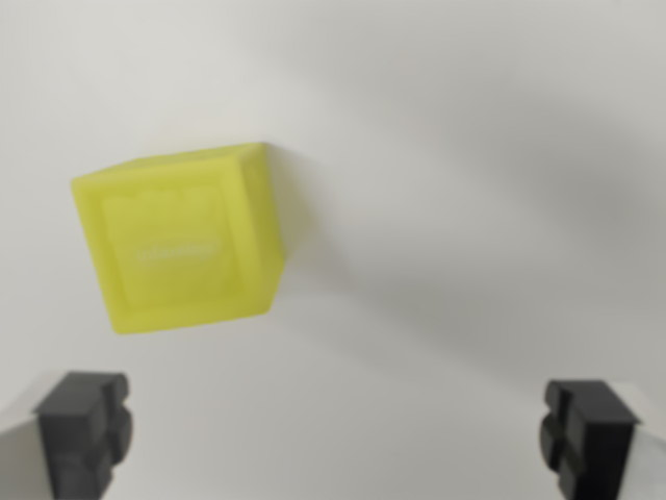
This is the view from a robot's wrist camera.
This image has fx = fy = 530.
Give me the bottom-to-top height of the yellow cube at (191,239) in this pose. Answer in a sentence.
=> In this pose, the height of the yellow cube at (191,239) is 5.2 cm.
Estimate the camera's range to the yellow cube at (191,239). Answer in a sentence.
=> From where the picture was taken, the yellow cube at (191,239) is about 17.5 cm away.
